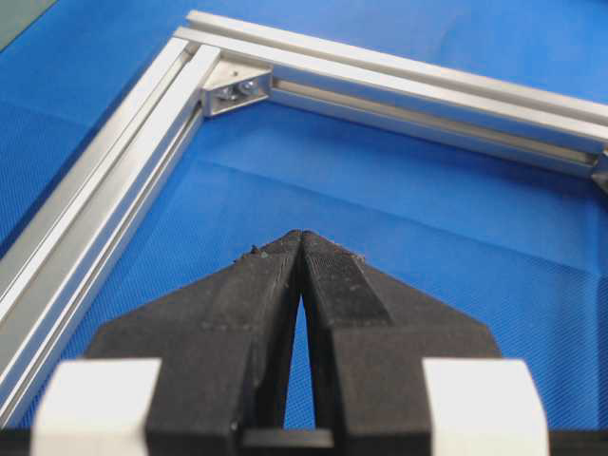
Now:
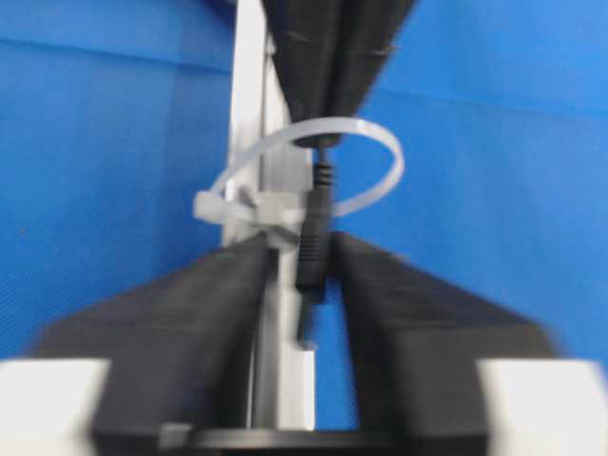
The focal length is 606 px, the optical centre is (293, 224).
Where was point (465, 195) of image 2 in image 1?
out of view
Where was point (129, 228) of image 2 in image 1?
hidden
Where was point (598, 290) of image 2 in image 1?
out of view
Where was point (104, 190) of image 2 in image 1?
[547, 394]
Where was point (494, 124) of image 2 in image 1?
out of view
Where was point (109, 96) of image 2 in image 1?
[541, 300]
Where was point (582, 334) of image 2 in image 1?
out of view
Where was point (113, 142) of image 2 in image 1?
[549, 346]
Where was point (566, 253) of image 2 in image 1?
out of view
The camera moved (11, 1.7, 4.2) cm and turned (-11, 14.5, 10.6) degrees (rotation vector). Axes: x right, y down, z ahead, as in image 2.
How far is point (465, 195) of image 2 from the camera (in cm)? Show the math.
Same point in image 1: out of view, so can't triangulate
Estimated depth ≈ 24.7 cm
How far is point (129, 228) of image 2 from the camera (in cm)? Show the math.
Same point in image 1: hidden, so can't triangulate
Estimated depth ≈ 21.2 cm
